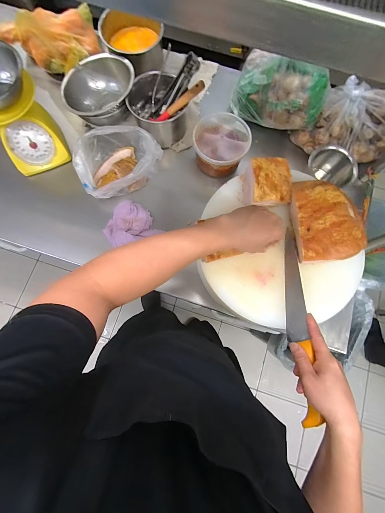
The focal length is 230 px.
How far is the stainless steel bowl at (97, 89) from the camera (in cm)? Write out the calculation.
Edges: (60, 85), (132, 85)
Actual size ~ 19.9 cm
Size in pixels = 132 - 60 = 72 px
Depth = focal length * actual size / size in pixels = 230 * 19.9 / 72 = 63.6 cm
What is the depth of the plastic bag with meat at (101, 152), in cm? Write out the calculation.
Edges: (72, 155), (162, 155)
Actual size ~ 23.3 cm
Size in pixels = 162 - 72 = 90 px
Depth = focal length * actual size / size in pixels = 230 * 23.3 / 90 = 59.5 cm
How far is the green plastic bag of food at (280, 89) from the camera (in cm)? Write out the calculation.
Edges: (237, 80), (323, 106)
Actual size ~ 23.4 cm
Size in pixels = sqrt((323 - 237)**2 + (106 - 80)**2) = 90 px
Depth = focal length * actual size / size in pixels = 230 * 23.4 / 90 = 59.8 cm
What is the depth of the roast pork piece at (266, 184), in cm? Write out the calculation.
Edges: (241, 179), (291, 179)
Actual size ~ 11.1 cm
Size in pixels = 291 - 241 = 50 px
Depth = focal length * actual size / size in pixels = 230 * 11.1 / 50 = 51.1 cm
